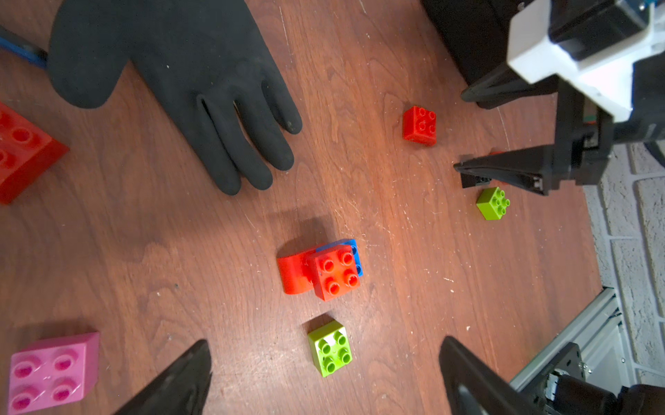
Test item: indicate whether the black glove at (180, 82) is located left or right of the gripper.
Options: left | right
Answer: left
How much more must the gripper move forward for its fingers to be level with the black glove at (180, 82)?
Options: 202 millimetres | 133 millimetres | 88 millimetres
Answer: 133 millimetres
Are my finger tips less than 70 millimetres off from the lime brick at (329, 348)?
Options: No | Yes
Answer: No
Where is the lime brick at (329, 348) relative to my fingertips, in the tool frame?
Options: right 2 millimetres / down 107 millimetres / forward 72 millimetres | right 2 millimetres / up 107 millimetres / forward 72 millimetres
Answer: right 2 millimetres / down 107 millimetres / forward 72 millimetres
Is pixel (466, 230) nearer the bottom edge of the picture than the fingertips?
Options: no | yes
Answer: no
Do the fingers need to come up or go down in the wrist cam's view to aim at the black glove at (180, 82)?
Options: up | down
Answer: up
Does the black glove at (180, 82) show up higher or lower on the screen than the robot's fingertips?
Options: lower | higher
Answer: higher
